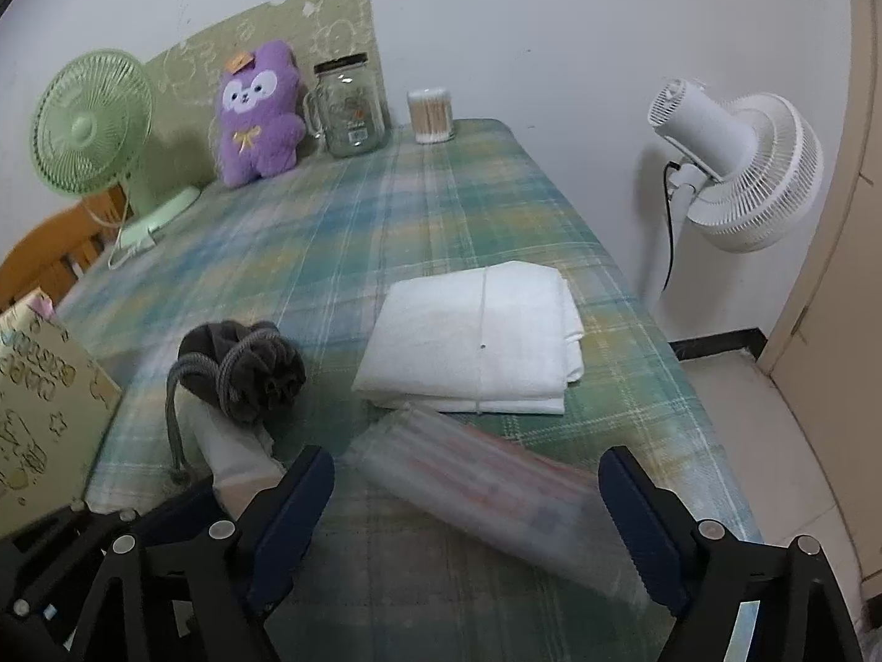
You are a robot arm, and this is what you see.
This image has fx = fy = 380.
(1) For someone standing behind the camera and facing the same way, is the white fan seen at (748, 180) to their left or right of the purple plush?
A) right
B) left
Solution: A
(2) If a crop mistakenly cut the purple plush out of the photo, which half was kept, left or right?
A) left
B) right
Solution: B
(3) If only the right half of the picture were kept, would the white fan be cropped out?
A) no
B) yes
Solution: A
